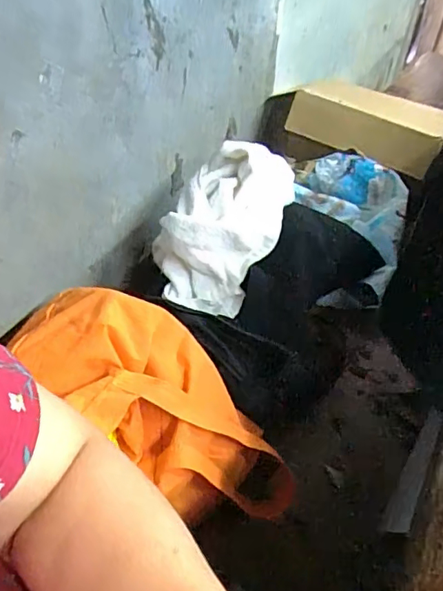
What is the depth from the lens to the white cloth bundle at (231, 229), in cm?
69.0
